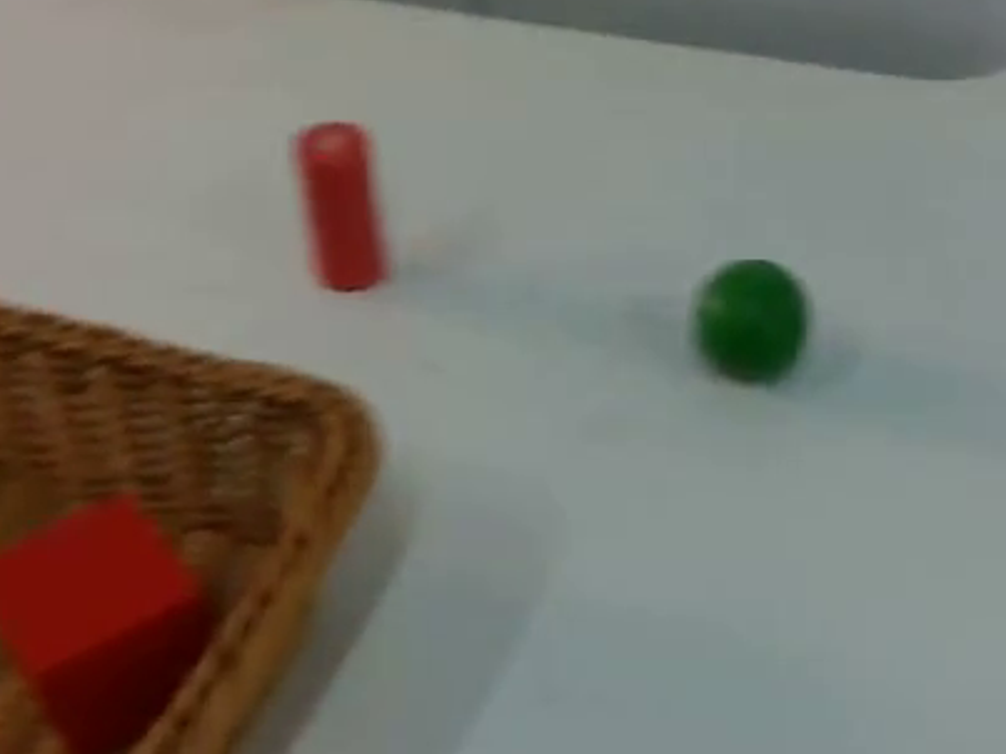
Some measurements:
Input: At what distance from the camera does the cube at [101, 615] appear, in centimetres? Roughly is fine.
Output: Roughly 43cm.
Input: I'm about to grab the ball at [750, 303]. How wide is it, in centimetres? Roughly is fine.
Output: Roughly 4cm.
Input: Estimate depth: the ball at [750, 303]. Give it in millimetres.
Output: Roughly 560mm.
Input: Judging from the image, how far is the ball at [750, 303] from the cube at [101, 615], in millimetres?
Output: Roughly 259mm.
